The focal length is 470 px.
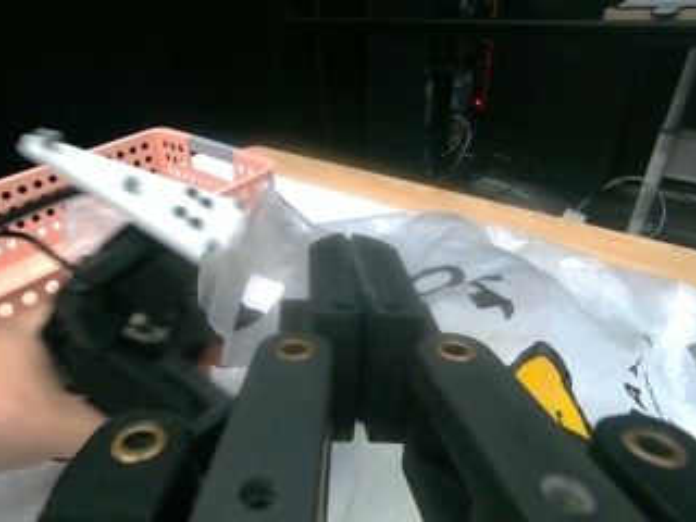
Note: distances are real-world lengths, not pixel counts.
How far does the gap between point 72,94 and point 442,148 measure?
4.484ft

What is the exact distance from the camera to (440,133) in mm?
1923

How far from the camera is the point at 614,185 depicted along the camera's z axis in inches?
65.90

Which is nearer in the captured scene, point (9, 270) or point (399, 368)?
point (399, 368)

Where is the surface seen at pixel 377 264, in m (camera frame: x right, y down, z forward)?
(0.006, 0.001, 0.099)

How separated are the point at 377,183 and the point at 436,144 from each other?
1.411 m

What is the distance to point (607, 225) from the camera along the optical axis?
1688 millimetres

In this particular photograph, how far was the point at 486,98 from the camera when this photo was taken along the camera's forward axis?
6.702ft

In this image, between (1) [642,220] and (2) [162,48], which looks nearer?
(2) [162,48]

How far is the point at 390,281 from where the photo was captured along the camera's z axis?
91 mm

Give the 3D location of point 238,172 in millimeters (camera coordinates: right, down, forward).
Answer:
(-105, -84, 445)

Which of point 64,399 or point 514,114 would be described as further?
point 514,114

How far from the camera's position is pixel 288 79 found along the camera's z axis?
1.523m

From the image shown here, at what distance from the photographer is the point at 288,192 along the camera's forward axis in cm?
56.5

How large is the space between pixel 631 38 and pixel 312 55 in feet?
2.943

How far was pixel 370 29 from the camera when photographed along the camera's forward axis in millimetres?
1233

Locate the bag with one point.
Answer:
(251, 262)

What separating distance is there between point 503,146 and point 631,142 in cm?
54.9
